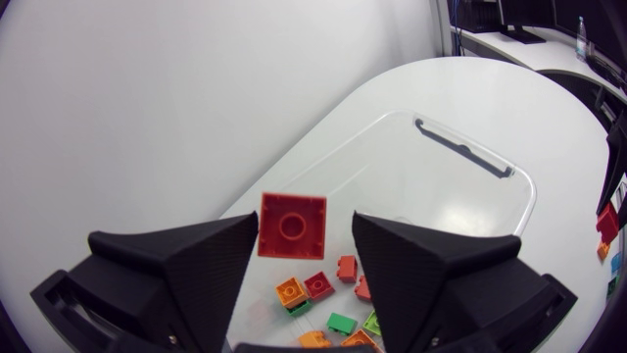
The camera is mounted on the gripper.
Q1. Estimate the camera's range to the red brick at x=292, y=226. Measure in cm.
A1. 9.9 cm

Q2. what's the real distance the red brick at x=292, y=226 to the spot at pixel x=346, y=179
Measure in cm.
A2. 15.0 cm

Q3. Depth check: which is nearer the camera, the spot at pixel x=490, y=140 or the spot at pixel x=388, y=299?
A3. the spot at pixel x=388, y=299

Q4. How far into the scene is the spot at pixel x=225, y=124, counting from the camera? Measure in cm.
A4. 43.5 cm

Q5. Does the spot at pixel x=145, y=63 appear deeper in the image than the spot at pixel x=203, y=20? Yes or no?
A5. no

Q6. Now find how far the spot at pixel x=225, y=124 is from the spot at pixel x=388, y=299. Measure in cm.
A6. 43.7 cm

